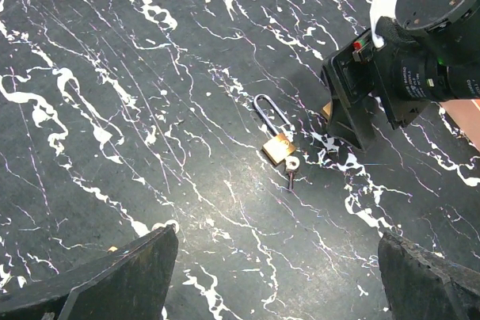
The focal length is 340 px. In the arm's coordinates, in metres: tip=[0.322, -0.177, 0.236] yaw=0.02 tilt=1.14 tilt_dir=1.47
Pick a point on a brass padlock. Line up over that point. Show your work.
Brass padlock: pixel (277, 148)
Spot straight below the gripper: (224, 260)
Offset right in the image ≈ 0.052 m
Offset up in the image ≈ 0.123 m
Image right, in the arm's axes = (cos(yaw), sin(yaw)) = (cos(0.02), sin(0.02)) = (1.000, 0.020)
Image up, in the arm's axes = (-sin(yaw), cos(yaw)) = (-0.020, 1.000)
Move = offset right × image right + offset up × image up = 0.052 × (1.000, 0.020) + 0.123 × (-0.020, 1.000) = (0.050, 0.124) m
New position = tip + move = (0.322, -0.177) + (0.050, 0.124) = (0.372, -0.053) m
Length of the move = √(0.050² + 0.124²) = 0.134 m
Lined up already (within 0.02 m)? 0.134 ≥ 0.02, so no
